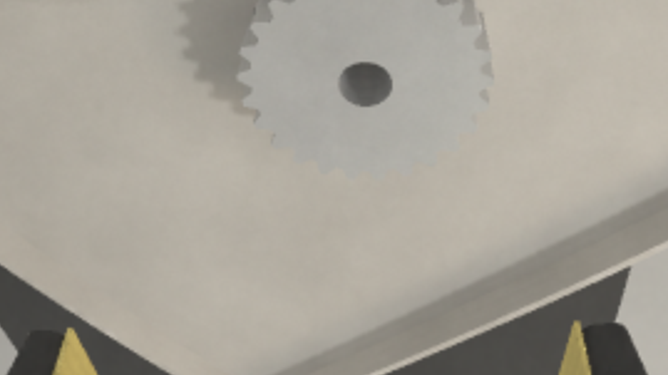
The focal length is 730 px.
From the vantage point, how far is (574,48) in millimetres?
174

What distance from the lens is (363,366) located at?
0.258 meters

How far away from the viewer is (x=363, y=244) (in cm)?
22.6

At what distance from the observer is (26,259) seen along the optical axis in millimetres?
230

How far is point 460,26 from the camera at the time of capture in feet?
0.499

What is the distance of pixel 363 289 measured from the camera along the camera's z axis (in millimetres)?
240
